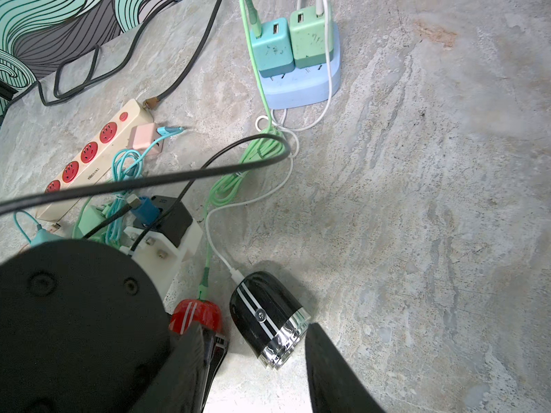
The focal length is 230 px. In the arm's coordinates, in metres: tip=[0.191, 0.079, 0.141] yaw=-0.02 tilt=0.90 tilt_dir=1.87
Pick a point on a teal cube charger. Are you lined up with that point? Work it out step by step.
Teal cube charger: at (273, 50)
Where the gripper would land, going straight down: (301, 318)
Gap right in the image ≈ -0.007 m
Gap up in the image ≈ 0.251 m
Image right, in the arm's axes = (cos(yaw), sin(yaw)) = (cos(-0.02), sin(-0.02)) = (1.000, -0.020)
Image up, in the arm's axes = (-sin(yaw), cos(yaw)) = (0.020, 1.000)
Move = gap right · image right + gap up · image up = -0.007 · (1.000, -0.020) + 0.251 · (0.020, 1.000) = (-0.002, 0.251) m
Target = tip + move = (0.191, 0.079) + (-0.002, 0.251) = (0.189, 0.330) m
Length of the move = √((-0.002)² + 0.251²) = 0.251 m
Lined up (within 0.02 m)? 0.251 ≥ 0.02, so no
